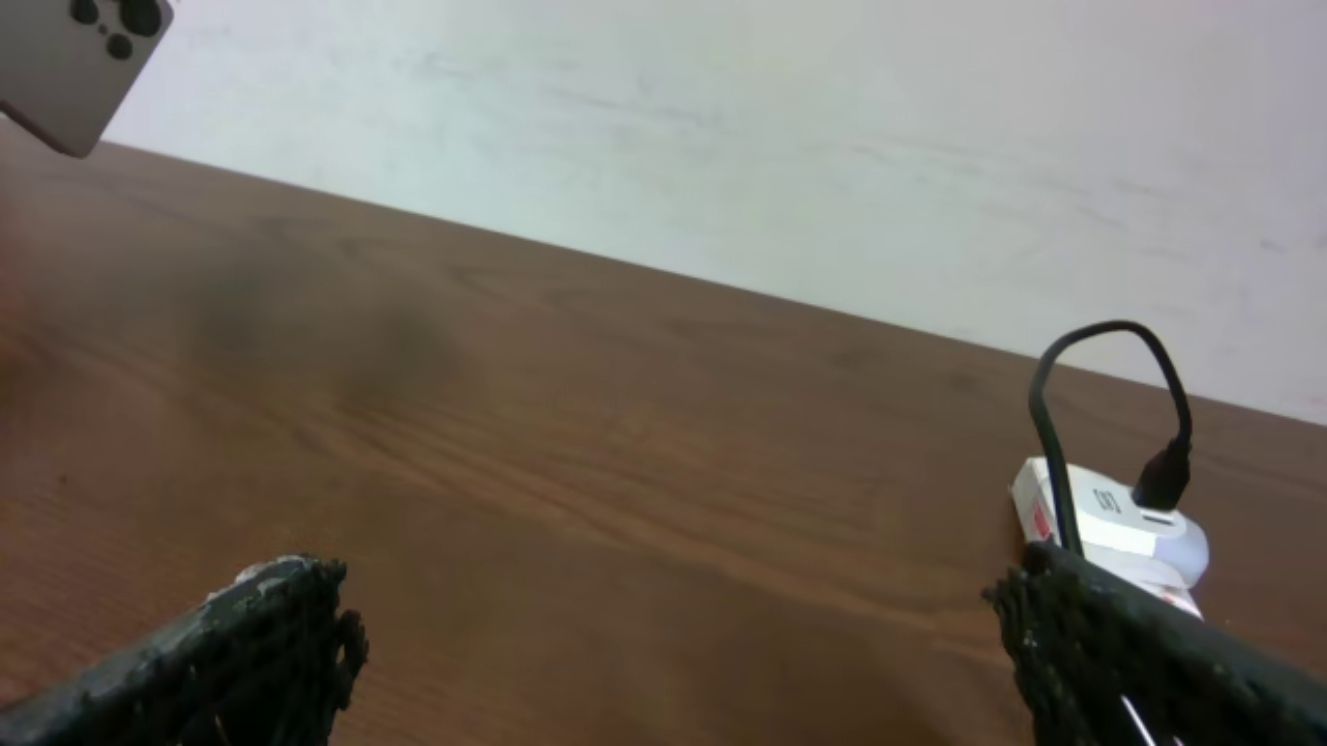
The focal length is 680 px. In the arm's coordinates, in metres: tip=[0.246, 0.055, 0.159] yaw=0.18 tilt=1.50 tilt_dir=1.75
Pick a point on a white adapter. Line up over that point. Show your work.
White adapter: pixel (1145, 546)
Where the gripper would land: below the picture
Offset right in the picture ≈ 0.238 m
Offset up in the picture ≈ 0.167 m
Picture right, in the arm's axes = (cos(yaw), sin(yaw)) = (cos(0.18), sin(0.18)) = (0.984, 0.179)
Picture up, in the arm's axes = (-sin(yaw), cos(yaw)) = (-0.179, 0.984)
Move = offset right × picture right + offset up × picture up = 0.238 × (0.984, 0.179) + 0.167 × (-0.179, 0.984) = (0.204, 0.207) m
New position = tip + move = (0.246, 0.055) + (0.204, 0.207) = (0.450, 0.262) m
Distance to move = √(0.204² + 0.207²) = 0.291 m
Already lined up (within 0.02 m)? 0.291 ≥ 0.02, so no
